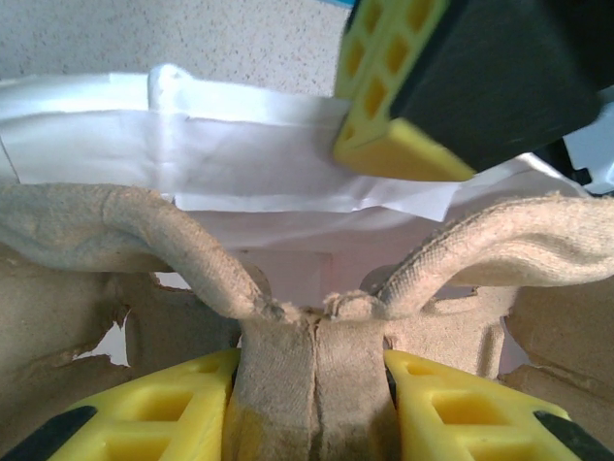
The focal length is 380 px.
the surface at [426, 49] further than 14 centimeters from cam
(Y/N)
N.
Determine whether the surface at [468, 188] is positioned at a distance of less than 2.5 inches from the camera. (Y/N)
N.
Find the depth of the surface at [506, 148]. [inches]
3.9 inches.
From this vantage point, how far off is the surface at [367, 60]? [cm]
10.1 centimeters.
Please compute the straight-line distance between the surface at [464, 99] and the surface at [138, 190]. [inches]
2.8 inches.
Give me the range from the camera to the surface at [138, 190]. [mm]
69 millimeters.
